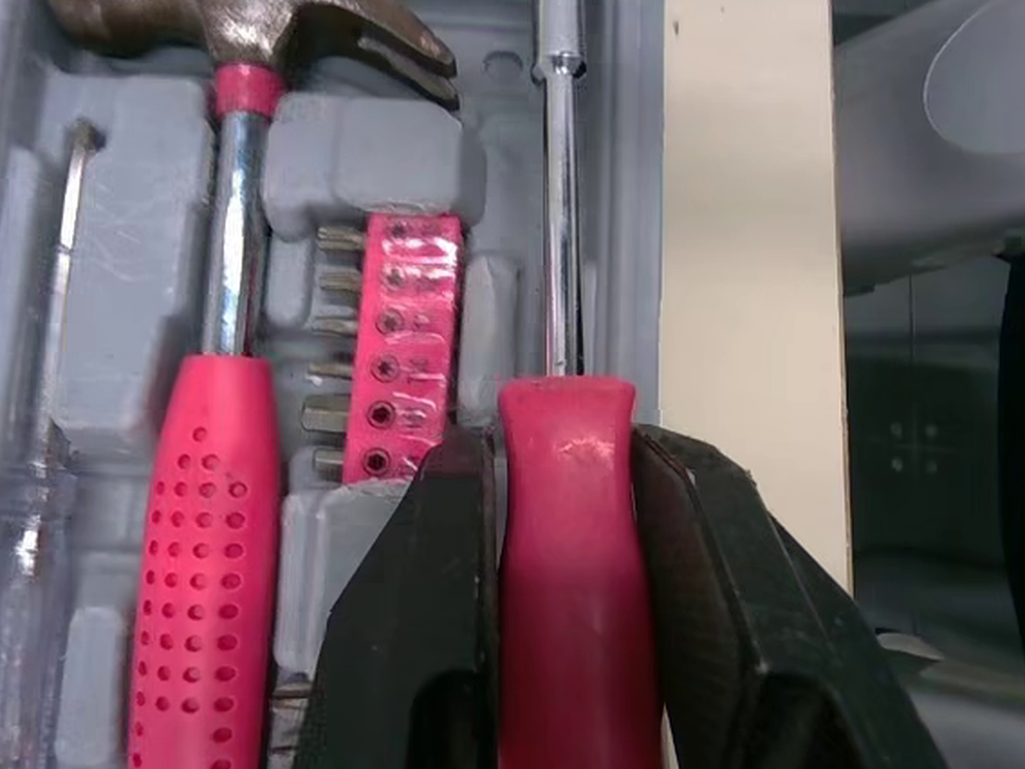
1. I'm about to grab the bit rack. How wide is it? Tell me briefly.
Something like 1.7 centimetres.
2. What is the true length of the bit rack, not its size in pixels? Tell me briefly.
Estimated 4.6 centimetres.
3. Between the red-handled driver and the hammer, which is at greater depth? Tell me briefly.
the hammer
